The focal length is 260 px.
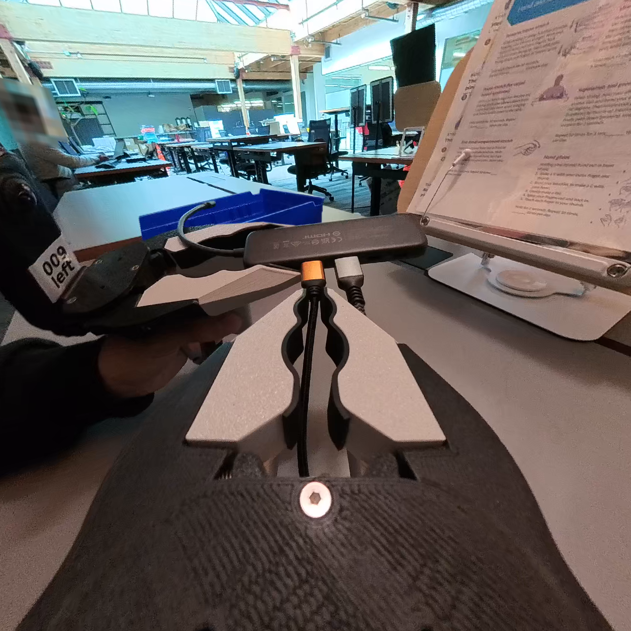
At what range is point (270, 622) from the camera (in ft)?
0.121

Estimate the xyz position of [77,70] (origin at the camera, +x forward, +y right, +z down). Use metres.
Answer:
(4.782, -4.307, -4.426)

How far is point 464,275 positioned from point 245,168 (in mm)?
4861

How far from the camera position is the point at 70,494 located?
0.669 feet

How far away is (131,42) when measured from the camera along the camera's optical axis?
4757 mm

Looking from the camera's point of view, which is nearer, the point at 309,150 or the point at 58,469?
the point at 58,469

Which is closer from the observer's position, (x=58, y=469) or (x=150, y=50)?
(x=58, y=469)

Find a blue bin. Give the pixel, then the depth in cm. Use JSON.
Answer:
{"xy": [239, 211], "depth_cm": 61.0}

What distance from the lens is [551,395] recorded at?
0.248m

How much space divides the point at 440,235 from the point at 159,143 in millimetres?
6158

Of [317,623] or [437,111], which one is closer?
[317,623]

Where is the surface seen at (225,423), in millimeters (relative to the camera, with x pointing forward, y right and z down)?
(67, -23, 27)

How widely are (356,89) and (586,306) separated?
10.198 ft

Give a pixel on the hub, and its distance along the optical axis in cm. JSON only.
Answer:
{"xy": [336, 240], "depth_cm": 17.0}

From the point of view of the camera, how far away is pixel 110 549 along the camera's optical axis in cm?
4.7

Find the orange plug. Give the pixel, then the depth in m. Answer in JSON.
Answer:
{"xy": [312, 273], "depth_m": 0.155}

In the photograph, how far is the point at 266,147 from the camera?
3.197m

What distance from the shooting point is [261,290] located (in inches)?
6.44

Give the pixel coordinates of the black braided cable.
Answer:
(307, 375)

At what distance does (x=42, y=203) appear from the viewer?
0.521 ft

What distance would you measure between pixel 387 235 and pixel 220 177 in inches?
61.22

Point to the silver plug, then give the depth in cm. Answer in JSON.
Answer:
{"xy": [348, 269], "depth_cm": 15.8}
